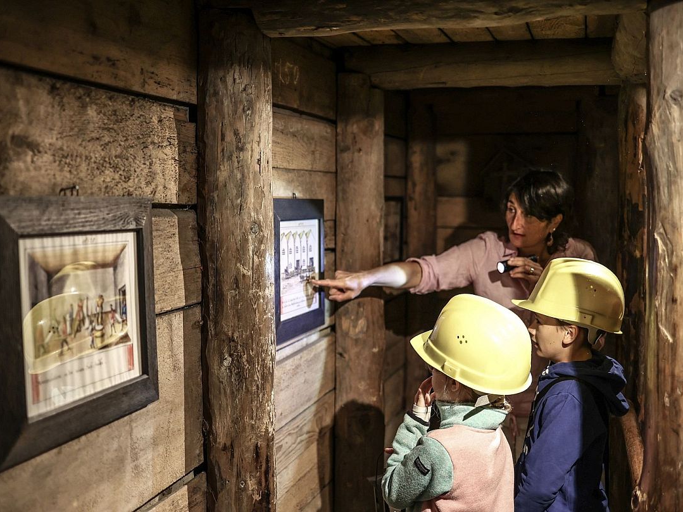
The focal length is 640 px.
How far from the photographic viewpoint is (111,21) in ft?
5.21

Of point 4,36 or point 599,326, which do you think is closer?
point 4,36

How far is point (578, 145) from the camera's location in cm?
376

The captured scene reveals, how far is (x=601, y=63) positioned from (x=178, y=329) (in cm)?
221

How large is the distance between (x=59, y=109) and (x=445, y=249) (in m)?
3.03

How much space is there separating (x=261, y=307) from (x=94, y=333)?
605mm

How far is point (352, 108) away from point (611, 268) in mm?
1677

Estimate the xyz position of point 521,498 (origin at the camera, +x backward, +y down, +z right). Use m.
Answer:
(-1.94, 0.73, 0.54)

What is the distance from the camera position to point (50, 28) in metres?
1.42

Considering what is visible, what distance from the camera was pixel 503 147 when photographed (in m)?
3.94

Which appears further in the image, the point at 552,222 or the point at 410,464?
the point at 552,222

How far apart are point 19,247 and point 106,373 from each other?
0.41m

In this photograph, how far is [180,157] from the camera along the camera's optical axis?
1899 millimetres

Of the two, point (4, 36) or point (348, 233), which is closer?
point (4, 36)

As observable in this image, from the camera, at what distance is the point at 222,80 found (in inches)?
75.8

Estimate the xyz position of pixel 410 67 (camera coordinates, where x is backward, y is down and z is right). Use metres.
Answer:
(-3.02, -0.89, 0.32)

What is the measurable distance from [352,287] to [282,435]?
0.71 metres

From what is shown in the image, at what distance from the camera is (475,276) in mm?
3213

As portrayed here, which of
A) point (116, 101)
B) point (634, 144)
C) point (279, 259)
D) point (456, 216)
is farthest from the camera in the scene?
point (456, 216)

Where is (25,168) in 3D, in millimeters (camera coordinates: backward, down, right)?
(-1370, -188, -675)

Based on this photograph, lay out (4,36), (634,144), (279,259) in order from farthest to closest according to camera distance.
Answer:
(634,144), (279,259), (4,36)

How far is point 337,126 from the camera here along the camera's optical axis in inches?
121

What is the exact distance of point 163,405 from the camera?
1.86m
